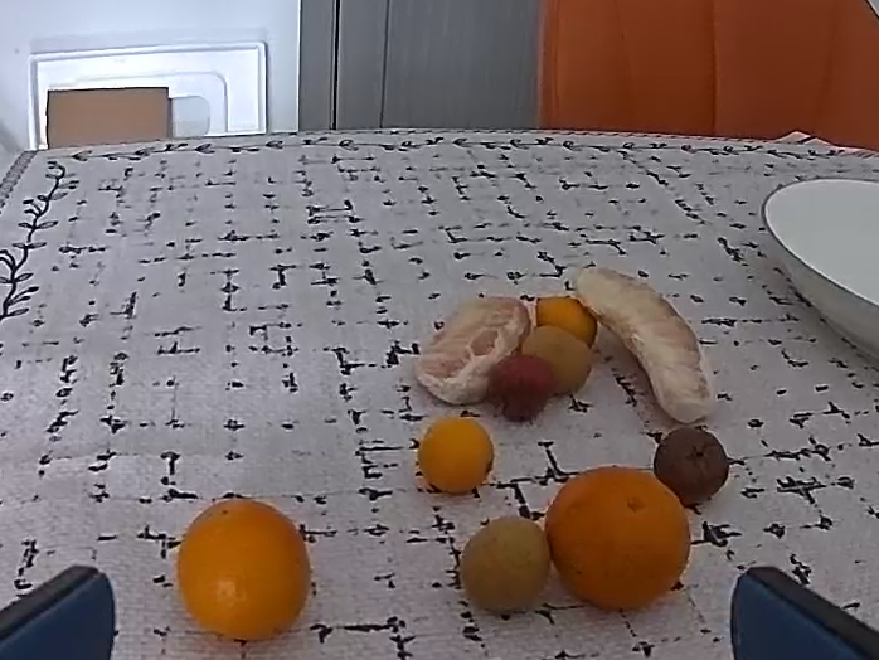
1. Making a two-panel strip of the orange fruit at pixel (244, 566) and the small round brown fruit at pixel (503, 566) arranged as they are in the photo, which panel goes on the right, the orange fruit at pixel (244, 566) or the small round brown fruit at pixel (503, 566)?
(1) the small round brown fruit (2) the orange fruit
1
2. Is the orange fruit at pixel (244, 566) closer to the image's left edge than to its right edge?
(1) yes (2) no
1
